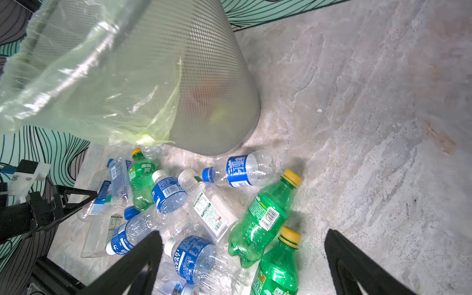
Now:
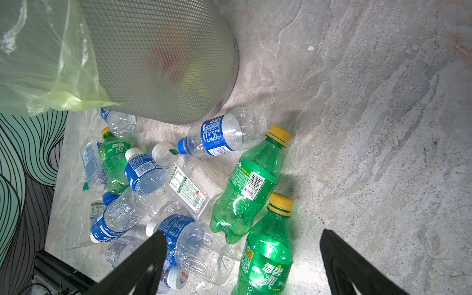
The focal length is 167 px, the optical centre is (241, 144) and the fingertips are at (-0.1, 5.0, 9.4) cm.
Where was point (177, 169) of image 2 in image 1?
[203, 196]
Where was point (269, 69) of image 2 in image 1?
[284, 121]
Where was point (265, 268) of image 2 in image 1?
[275, 292]
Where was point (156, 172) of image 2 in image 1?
[181, 195]
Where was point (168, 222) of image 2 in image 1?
[187, 242]
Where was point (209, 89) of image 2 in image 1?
[234, 130]
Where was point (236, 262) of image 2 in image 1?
[244, 287]
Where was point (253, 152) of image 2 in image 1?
[270, 190]
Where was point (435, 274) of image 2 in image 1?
out of view
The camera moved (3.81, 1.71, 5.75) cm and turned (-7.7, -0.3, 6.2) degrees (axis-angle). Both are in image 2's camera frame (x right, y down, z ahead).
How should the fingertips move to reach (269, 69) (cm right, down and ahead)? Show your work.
Match in image 1: (284, 121)
Lens distortion: small, but non-square pixels can throw off triangulation
Estimated depth ~ 28.2 cm
Right of the camera ~ 4.6 cm
Down from the camera ~ -11.9 cm
Offset = (right, down, depth) - fingertips = (4.6, -11.9, 28.2) - (-0.1, 5.0, 9.4) = (4.7, -16.9, 18.8) cm
Between the fingers? no
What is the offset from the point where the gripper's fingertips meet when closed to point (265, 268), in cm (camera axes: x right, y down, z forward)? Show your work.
Match in image 1: (275, 292)
Lens distortion: small
With the camera's turn undone = (275, 292) rotated by (7.7, 0.3, -6.2) degrees = (286, 252)
Disparity in x = 286 - 265 = 21 px
Pixels from centre = 286 - 241 = 45 px
Depth = (focal length * move right - pixels from centre * move ahead) / disparity = (167 * 3.81 - 45 * 5.75) / 21 = (636.27 - 258.75) / 21 = 377.52 / 21 = 18.0 cm
Right of the camera ~ 2.5 cm
Down from the camera ~ 12.5 cm
Offset = (right, down, depth) - fingertips = (2.5, 12.5, 18.0) - (-0.1, 5.0, 9.4) = (2.6, 7.5, 8.6) cm
Between the fingers? no
